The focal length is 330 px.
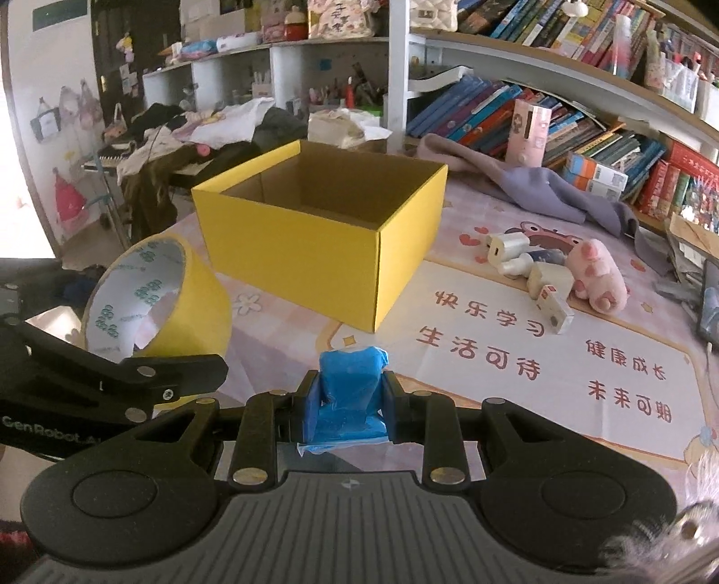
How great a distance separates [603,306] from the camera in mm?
335

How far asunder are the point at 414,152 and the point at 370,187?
0.952 feet

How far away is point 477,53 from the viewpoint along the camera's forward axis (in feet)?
2.261

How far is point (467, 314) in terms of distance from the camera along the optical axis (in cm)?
35.9

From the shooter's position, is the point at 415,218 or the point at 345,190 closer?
the point at 415,218

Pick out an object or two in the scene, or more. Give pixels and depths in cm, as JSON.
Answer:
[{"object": "crumpled blue packet", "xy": [350, 395], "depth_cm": 13.2}]

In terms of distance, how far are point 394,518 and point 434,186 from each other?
373 millimetres

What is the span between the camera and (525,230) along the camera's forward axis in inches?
20.07

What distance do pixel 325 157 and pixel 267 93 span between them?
641 mm

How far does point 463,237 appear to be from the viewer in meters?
0.482

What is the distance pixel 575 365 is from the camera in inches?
11.72

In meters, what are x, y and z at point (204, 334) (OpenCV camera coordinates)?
(-0.064, 0.016, 0.140)

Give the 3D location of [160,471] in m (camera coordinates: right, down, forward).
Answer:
(-0.037, 0.034, 0.052)

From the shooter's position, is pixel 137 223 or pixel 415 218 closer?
pixel 415 218

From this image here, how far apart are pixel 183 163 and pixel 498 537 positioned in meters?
0.911

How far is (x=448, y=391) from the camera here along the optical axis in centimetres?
28.5

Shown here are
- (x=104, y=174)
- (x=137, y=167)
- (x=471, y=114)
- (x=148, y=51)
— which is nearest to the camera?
(x=471, y=114)

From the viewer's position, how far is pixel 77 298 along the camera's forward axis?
153mm
